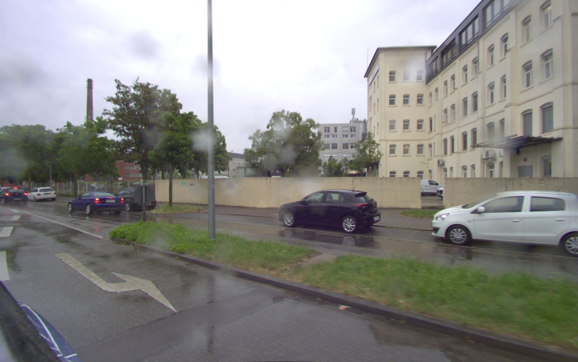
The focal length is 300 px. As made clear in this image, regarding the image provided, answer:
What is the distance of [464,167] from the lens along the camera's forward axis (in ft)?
113

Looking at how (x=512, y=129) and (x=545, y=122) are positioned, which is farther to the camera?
(x=512, y=129)

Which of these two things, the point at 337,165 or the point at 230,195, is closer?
the point at 230,195

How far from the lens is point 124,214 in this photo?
1691 cm

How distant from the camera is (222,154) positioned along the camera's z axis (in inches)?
2233

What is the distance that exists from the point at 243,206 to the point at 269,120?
7122 mm

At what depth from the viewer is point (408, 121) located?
4529 centimetres

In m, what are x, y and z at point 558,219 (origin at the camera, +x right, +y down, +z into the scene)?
(6.50, 0.91, 7.13)

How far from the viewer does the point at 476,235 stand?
807 centimetres

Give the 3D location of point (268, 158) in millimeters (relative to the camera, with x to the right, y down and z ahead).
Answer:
(-1160, -1470, 21380)

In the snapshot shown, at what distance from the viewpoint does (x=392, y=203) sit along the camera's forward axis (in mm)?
17837

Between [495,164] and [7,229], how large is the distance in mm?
34977

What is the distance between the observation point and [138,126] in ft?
111

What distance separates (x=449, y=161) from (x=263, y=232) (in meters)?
29.4

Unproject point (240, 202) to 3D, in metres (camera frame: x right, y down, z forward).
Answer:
(-2.90, 1.43, 19.75)

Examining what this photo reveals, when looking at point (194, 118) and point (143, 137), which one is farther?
point (143, 137)

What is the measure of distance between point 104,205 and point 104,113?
19771 mm

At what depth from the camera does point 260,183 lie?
61.5ft

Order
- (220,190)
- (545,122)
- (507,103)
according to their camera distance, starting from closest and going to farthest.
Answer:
(220,190) → (545,122) → (507,103)

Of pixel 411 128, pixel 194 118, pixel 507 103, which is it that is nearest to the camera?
pixel 194 118

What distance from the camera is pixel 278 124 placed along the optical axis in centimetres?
2113

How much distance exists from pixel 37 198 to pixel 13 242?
29529 mm

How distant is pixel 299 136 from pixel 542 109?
60.9 feet
